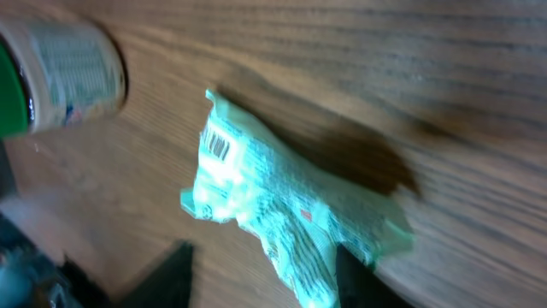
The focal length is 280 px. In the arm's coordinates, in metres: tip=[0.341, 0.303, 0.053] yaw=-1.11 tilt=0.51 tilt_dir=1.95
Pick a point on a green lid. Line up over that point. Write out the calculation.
Green lid: at (14, 116)
Where the gripper would land: (294, 224)
Error right in the picture ~ -0.158 m
Error up in the picture ~ 0.030 m
Picture right, in the arm's axes = (cos(yaw), sin(yaw)) = (cos(-1.11), sin(-1.11)) = (0.445, -0.896)
Picture up, in the arm's axes = (-sin(yaw), cos(yaw)) = (0.896, 0.445)
Move = error right * picture right + error up * picture up = -0.158 * (0.445, -0.896) + 0.030 * (0.896, 0.445) = (-0.043, 0.155) m
New position = tip + move = (0.341, 0.303) + (-0.043, 0.155) = (0.298, 0.458) m
Length of the move = sqrt((-0.043)**2 + 0.155**2) = 0.161 m
Lined up to begin with (within 0.02 m)? 0.161 >= 0.02, so no
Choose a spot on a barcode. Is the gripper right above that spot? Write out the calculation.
Barcode: at (217, 144)
Where the gripper would land: (294, 224)
Error right in the picture ~ -0.047 m
Error up in the picture ~ 0.022 m
Picture right, in the arm's axes = (cos(yaw), sin(yaw)) = (cos(-1.11), sin(-1.11)) = (0.445, -0.896)
Picture up, in the arm's axes = (-sin(yaw), cos(yaw)) = (0.896, 0.445)
Move = error right * picture right + error up * picture up = -0.047 * (0.445, -0.896) + 0.022 * (0.896, 0.445) = (-0.001, 0.052) m
New position = tip + move = (0.341, 0.303) + (-0.001, 0.052) = (0.340, 0.355) m
Length of the move = sqrt((-0.001)**2 + 0.052**2) = 0.052 m
Lined up (within 0.02 m)? 0.052 >= 0.02, so no
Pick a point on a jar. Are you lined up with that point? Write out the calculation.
Jar: at (63, 82)
Where the gripper would land: (294, 224)
Error right in the picture ~ -0.153 m
Error up in the picture ~ 0.045 m
Picture right, in the arm's axes = (cos(yaw), sin(yaw)) = (cos(-1.11), sin(-1.11)) = (0.445, -0.896)
Picture up, in the arm's axes = (-sin(yaw), cos(yaw)) = (0.896, 0.445)
Move = error right * picture right + error up * picture up = -0.153 * (0.445, -0.896) + 0.045 * (0.896, 0.445) = (-0.028, 0.157) m
New position = tip + move = (0.341, 0.303) + (-0.028, 0.157) = (0.313, 0.460) m
Length of the move = sqrt((-0.028)**2 + 0.157**2) = 0.159 m
Lined up (within 0.02 m)? 0.159 >= 0.02, so no
